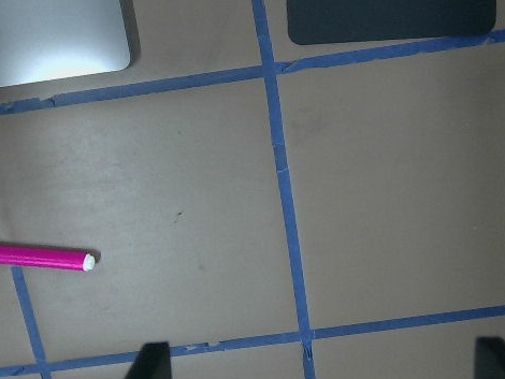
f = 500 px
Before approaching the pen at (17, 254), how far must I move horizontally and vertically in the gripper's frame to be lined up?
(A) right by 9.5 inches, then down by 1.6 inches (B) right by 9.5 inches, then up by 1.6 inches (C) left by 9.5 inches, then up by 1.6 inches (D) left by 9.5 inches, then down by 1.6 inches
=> (D)
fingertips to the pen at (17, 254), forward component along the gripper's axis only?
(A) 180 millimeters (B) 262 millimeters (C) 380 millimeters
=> (B)
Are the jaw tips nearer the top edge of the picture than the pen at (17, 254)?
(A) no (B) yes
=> (A)
